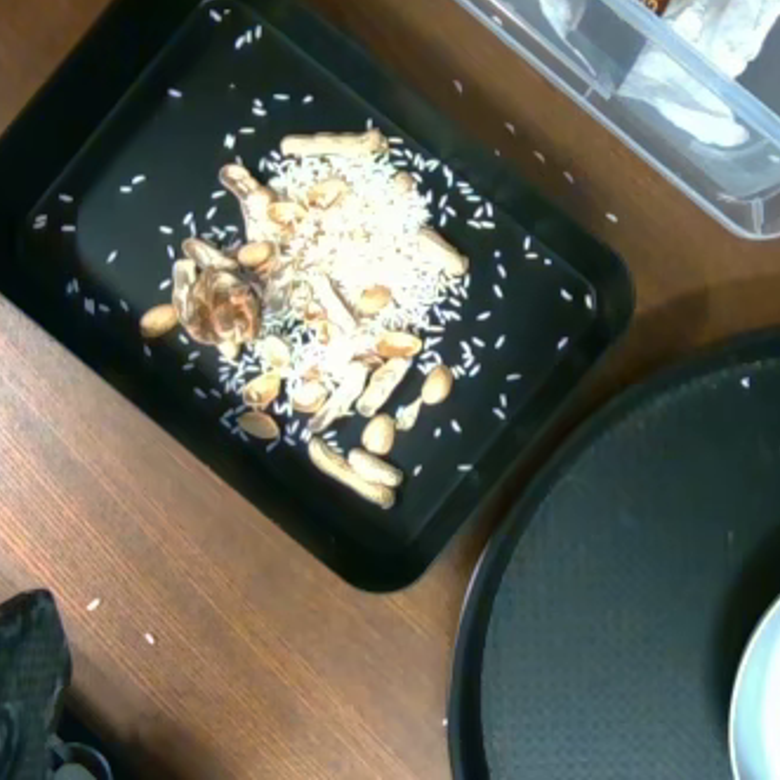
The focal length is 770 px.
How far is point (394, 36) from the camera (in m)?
0.38
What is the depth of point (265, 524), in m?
0.38
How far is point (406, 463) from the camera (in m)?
0.38
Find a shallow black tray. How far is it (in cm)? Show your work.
Pixel: (67, 234)
Edge pixels: (60, 69), (521, 450)
Apparent size = √((521 - 60)² + (450 - 69)²) = 598 px
True size ≈ 27.7 cm
Depth = focal length × true size / apparent size = 770 × 27.7 / 598 = 35.7 cm
